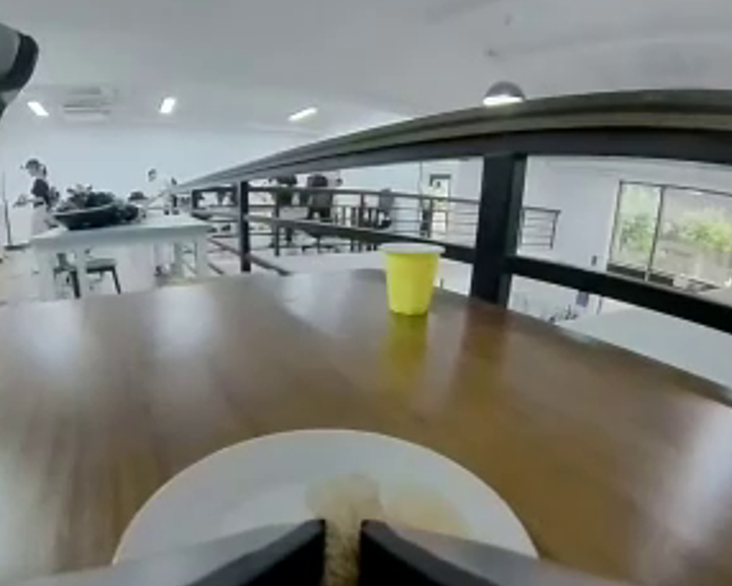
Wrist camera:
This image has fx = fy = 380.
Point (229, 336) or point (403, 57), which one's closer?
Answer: point (229, 336)
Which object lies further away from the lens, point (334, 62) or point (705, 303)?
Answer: point (334, 62)
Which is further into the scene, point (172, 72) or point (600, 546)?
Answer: point (172, 72)
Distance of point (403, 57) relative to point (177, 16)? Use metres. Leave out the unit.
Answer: 2.77
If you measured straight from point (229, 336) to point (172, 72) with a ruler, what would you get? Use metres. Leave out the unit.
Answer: 5.19
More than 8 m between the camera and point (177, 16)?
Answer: No.
